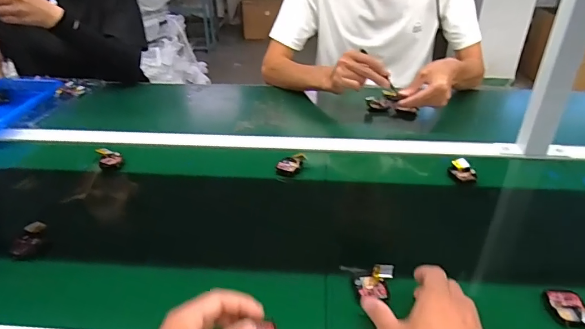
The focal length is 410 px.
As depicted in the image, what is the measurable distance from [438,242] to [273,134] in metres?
0.514

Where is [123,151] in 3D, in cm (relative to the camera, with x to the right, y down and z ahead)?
(-29.5, -2.2, 70.7)

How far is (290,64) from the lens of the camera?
0.941m

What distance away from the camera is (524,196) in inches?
29.22

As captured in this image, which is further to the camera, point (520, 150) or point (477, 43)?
point (477, 43)

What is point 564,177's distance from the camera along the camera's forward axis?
0.657 m

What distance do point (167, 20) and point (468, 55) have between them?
3.981ft

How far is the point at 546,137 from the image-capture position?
2.230 feet

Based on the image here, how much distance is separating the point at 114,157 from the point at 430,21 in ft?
2.489

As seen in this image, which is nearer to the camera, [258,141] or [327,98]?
[258,141]

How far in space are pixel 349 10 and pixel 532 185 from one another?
0.548m

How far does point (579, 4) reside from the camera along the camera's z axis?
22.88 inches

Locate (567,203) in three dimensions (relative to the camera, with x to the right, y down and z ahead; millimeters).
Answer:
(517, 74, 763)

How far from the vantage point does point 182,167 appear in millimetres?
748

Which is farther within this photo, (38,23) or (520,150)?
(38,23)

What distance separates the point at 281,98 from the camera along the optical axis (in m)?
0.933

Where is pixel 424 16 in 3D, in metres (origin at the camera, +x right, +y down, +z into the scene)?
(0.311, -0.349, 0.957)

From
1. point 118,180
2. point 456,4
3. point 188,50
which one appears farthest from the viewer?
point 188,50

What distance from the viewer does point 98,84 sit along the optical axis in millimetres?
981

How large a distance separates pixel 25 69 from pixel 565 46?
3.890 feet

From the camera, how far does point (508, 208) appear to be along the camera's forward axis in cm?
78.1

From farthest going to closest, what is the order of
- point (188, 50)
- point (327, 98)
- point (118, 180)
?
point (188, 50) → point (118, 180) → point (327, 98)

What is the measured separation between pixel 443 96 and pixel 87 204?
38.35 inches
